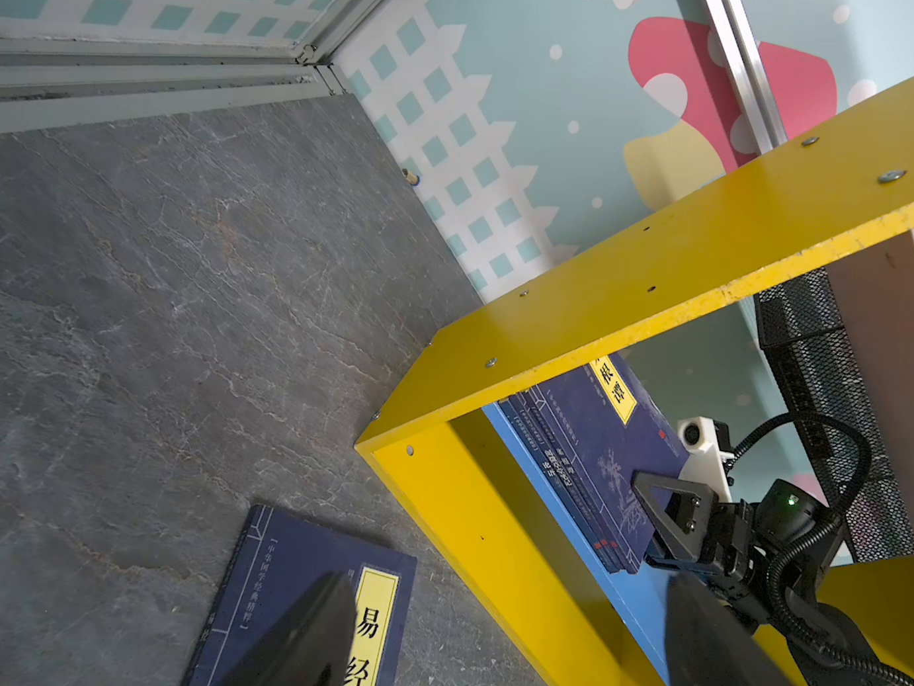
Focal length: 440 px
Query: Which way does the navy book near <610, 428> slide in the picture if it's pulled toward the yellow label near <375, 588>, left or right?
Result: left
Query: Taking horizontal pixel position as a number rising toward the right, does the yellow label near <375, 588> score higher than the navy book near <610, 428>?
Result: no
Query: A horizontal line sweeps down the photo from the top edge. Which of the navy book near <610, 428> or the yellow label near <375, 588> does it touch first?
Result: the navy book
